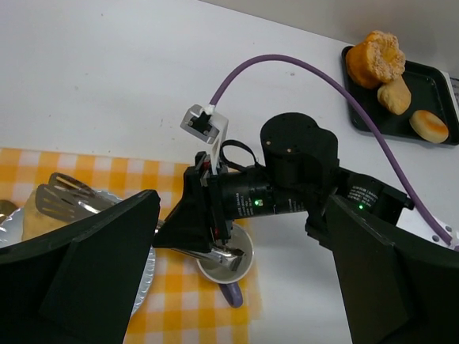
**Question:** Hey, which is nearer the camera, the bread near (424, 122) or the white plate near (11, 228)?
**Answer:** the white plate

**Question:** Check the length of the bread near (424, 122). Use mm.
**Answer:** 96 mm

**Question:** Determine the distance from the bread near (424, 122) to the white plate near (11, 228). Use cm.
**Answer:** 82.0 cm

